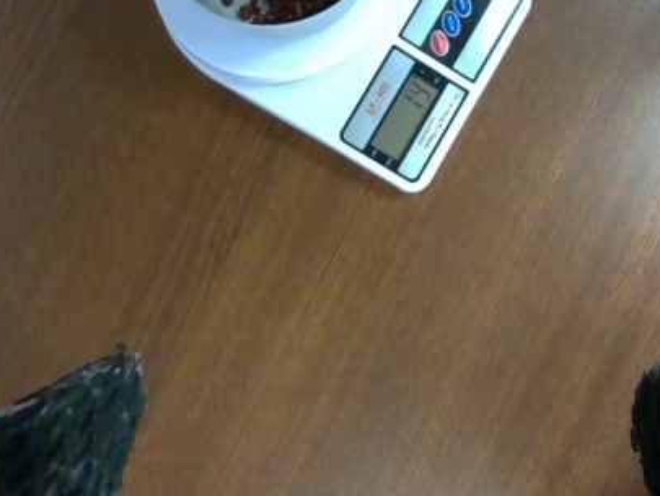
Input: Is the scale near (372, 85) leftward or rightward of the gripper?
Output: Left, as far as I can tell.
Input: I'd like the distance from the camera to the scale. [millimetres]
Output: The depth is 325 mm.
